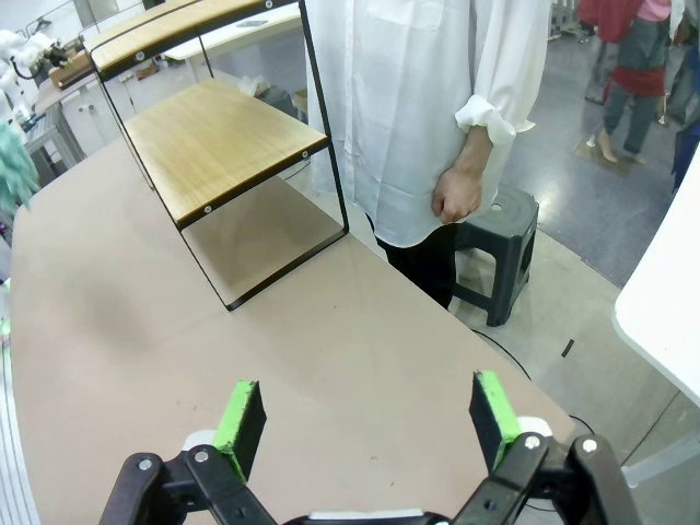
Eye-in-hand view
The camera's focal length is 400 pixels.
Query: Pixel x=422, y=108 is how far from the camera?
Result: 22.4 inches
Query: What's the length of the vector from pixel x=177, y=245 to pixel x=156, y=296?
Result: 4.1 inches
Query: From the camera's point of view, is the dark stool or pixel x=260, y=279 farther away?
Result: The dark stool
Query: How far off is the shelf seen at x=213, y=136 from whoever took this picture?
Result: 19.7 inches
